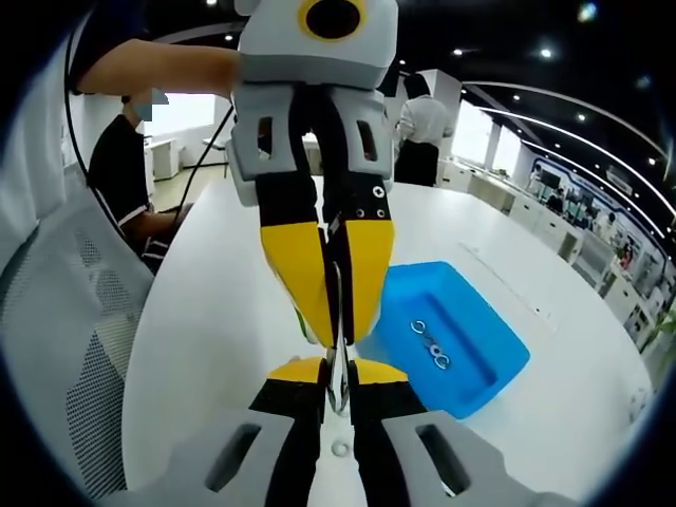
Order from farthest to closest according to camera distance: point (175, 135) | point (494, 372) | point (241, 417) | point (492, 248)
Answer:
point (175, 135) → point (492, 248) → point (494, 372) → point (241, 417)

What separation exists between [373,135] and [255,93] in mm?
64

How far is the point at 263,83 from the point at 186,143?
468.8cm

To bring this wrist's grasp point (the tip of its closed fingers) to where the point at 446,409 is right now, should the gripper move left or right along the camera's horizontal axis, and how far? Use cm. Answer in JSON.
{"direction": "right", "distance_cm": 7.4}

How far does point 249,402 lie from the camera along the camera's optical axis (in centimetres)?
14.3

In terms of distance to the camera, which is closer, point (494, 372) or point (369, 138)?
point (369, 138)

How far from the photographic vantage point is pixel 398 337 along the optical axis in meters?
0.187

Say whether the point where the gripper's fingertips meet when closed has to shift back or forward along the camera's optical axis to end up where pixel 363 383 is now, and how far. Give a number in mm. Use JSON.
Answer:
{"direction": "back", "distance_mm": 46}

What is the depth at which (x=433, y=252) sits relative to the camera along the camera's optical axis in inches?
15.62

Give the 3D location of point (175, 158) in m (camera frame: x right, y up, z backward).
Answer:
(-3.000, 1.844, -2.984)

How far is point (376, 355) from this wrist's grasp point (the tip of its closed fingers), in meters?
0.092

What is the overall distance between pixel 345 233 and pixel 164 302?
0.250 meters

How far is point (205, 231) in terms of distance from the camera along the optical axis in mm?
345

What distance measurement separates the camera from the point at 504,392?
0.164 meters

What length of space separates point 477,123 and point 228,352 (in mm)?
6033

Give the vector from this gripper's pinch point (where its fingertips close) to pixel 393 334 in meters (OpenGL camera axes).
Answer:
(0.046, -0.007, -0.069)

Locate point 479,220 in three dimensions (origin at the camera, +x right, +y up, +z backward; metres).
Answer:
(0.474, 0.133, -0.647)

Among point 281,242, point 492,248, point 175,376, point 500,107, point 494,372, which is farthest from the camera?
point 500,107

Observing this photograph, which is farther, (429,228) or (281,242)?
(429,228)

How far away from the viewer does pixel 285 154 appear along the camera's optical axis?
0.272 ft

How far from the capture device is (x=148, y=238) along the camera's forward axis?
1.947ft

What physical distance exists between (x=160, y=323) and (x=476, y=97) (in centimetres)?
609.9

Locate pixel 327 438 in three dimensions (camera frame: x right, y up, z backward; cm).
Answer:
(-0.9, -13.7, -13.0)

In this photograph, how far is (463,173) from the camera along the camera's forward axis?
272.4 centimetres

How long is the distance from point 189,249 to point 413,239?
40.8 cm

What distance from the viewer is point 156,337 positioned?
6.46 inches

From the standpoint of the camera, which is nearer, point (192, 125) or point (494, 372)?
point (494, 372)
